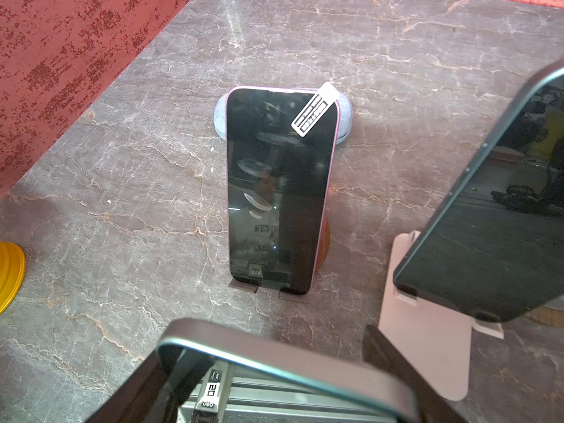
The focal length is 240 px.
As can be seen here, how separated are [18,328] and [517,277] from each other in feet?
1.430

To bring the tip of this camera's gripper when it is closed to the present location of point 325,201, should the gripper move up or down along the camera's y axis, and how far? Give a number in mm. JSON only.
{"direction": "up", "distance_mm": 55}

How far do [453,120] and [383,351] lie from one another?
288mm

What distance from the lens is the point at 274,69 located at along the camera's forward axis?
13.25 inches

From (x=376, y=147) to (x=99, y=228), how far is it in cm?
34.0

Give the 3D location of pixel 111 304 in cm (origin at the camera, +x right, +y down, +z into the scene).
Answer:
(-18.0, 9.2, 24.5)

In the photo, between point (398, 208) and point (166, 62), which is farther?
point (166, 62)

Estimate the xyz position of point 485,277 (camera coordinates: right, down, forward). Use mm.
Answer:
(115, 35, 142)

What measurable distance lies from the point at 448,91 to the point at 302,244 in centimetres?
26.5

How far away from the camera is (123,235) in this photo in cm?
27.2

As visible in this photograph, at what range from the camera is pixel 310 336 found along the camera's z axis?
21.5 centimetres

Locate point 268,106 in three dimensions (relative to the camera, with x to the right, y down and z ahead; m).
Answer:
(-0.008, -0.060, 0.143)

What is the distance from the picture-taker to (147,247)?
263 mm

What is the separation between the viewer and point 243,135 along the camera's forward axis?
0.502ft

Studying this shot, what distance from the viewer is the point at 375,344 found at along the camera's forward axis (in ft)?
0.280

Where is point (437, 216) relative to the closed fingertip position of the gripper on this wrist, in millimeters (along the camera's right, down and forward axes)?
(86, -46, 32)

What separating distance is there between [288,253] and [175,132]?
0.242 m

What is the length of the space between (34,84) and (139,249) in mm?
317

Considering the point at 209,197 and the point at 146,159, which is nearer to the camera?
the point at 209,197

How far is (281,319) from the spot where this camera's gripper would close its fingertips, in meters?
0.135

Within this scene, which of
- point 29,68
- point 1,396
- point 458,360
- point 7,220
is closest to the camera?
point 458,360

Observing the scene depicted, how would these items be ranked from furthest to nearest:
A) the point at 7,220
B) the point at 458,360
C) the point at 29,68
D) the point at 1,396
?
1. the point at 29,68
2. the point at 7,220
3. the point at 1,396
4. the point at 458,360

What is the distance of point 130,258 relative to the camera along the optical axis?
26.1cm

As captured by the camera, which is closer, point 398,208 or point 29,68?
point 398,208

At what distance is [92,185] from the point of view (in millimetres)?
302

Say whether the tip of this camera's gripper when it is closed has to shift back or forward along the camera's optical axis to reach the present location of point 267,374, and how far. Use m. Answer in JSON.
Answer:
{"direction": "back", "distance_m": 0.038}

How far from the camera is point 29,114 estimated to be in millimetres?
348
